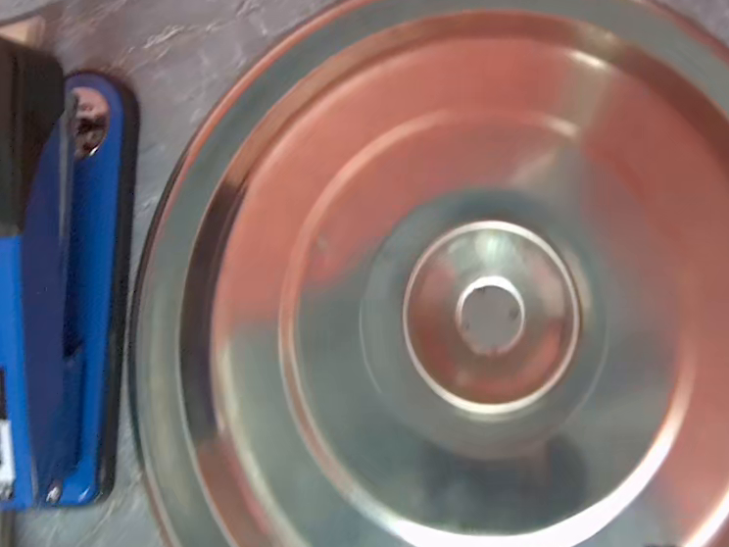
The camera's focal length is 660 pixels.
depth to the spot at pixel (491, 205)	22.7 centimeters.
point-to-point distance the spot at pixel (646, 333)–the spot at pixel (74, 28)	25.9 centimeters.
camera range to the spot at pixel (599, 58)	23.1 centimeters.
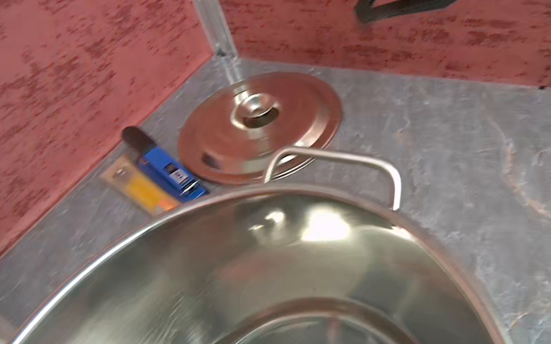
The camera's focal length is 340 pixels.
depth to the spot at pixel (71, 208)	55.8 centimeters.
point-to-point distance the spot at pixel (161, 187)–the spot at pixel (533, 254)	46.7 centimeters.
camera range to the spot at pixel (46, 189)	59.9 centimeters.
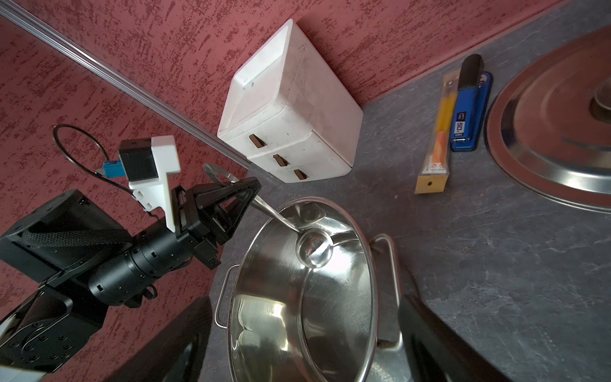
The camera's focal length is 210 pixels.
depth to the spot at pixel (485, 113)	36.9 centimeters.
point-to-point distance the spot at pixel (297, 167)–the spot at pixel (460, 300)	41.0 centimeters.
camera range to the spot at pixel (297, 167)	57.2 centimeters.
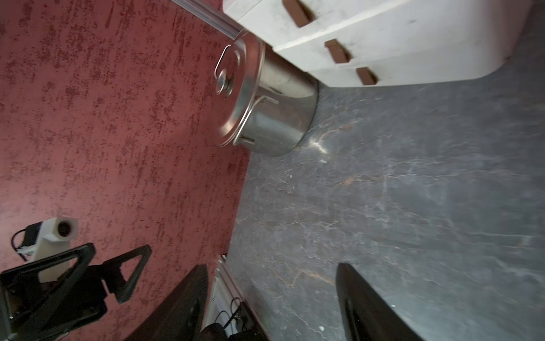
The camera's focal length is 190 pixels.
depth to the spot at pixel (192, 210)	64.3 centimeters.
point-to-point distance the spot at pixel (192, 210)–the spot at pixel (324, 273)	46.4 centimeters.
camera range to the spot at pixel (324, 273)	35.0 centimeters.
